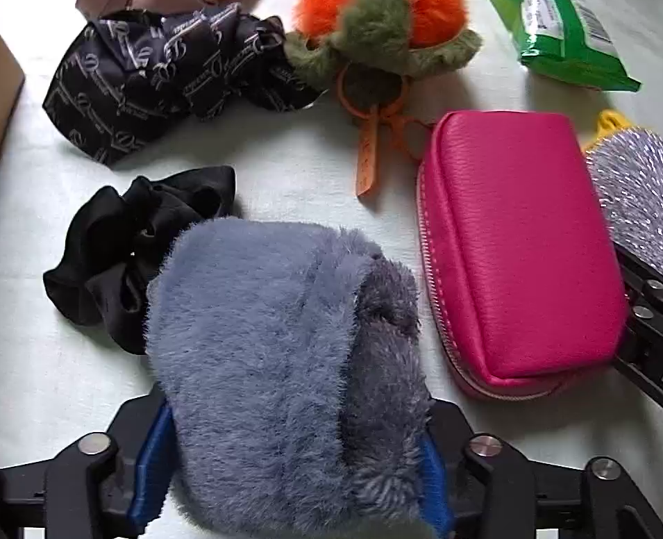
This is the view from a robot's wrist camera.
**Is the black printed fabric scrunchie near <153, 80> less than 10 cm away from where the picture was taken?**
nope

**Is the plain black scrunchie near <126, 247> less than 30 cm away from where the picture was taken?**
yep

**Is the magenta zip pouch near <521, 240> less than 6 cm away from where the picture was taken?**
nope

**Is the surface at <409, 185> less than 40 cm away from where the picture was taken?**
yep

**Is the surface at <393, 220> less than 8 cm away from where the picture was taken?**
nope

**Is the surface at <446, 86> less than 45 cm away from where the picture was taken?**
yep

